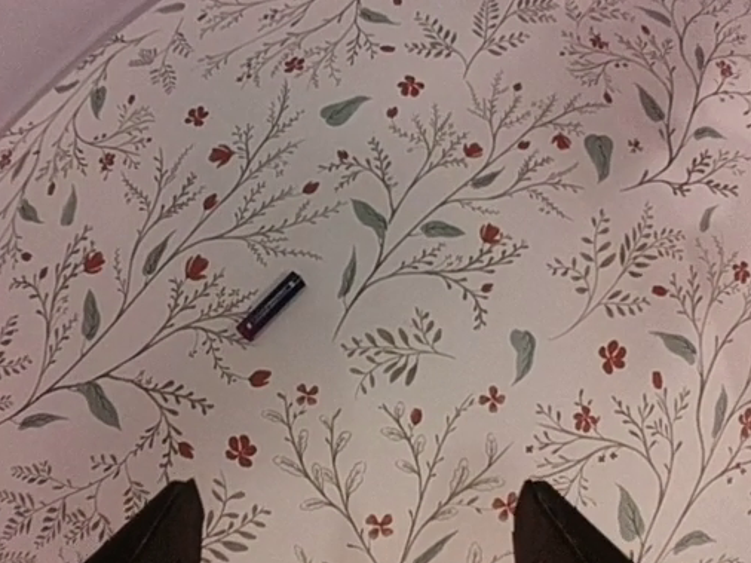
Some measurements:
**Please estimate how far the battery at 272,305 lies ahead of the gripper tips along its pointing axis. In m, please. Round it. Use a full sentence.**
Counting only the direction the gripper points, the battery at 272,305 is ahead of the jaw tips by 0.16m.

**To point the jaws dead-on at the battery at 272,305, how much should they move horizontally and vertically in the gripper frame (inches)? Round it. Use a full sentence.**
Aligning the claw with the battery at 272,305 in the gripper's own frame takes 2in left and 2in down.

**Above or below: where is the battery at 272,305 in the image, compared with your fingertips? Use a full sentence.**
The battery at 272,305 appears above the fingertips in the image.

